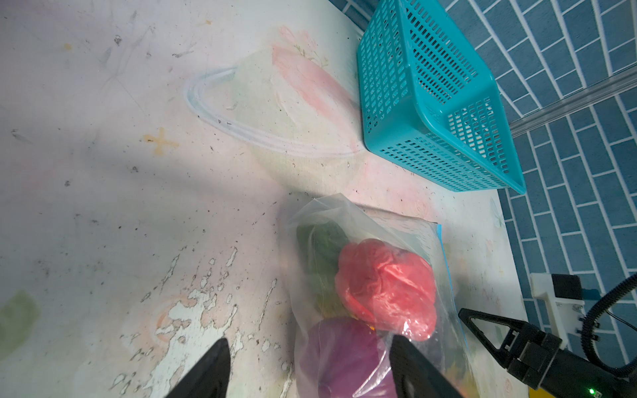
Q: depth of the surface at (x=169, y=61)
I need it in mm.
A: 206
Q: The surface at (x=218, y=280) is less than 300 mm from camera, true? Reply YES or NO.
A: YES.
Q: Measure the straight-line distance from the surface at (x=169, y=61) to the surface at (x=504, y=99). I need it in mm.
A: 804
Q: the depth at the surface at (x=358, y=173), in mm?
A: 318
